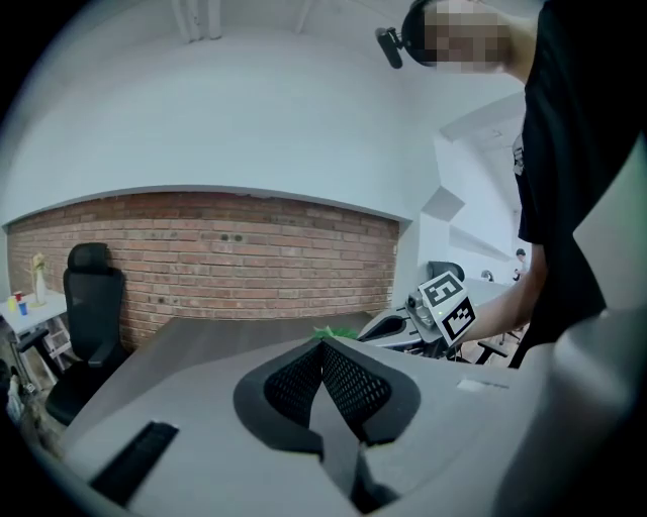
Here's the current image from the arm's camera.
[request] Depth reading at the spot at pixel [383, 289], in centimeters? Round it.
[reply] The spot at pixel [383, 289] sits about 108 cm away.
[request] Distance of the spot at pixel [309, 142] from the lens, in centimeters? Round it.
[reply] It's 67 cm away.
[request] how far apart the spot at pixel [223, 187] and the spot at pixel [269, 195]
Answer in centimeters. Round it.
[reply] That's roughly 22 cm.
[request] The spot at pixel [462, 244] or the spot at pixel [220, 183], farther from camera?
[reply] The spot at pixel [462, 244] is the farther one.
